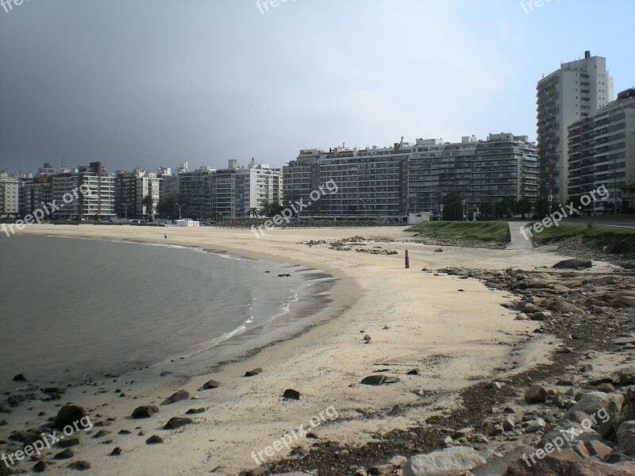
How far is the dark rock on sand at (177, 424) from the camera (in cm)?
682.6
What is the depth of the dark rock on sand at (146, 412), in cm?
748.4
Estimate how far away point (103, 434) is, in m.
6.812
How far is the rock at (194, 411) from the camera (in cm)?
731.6
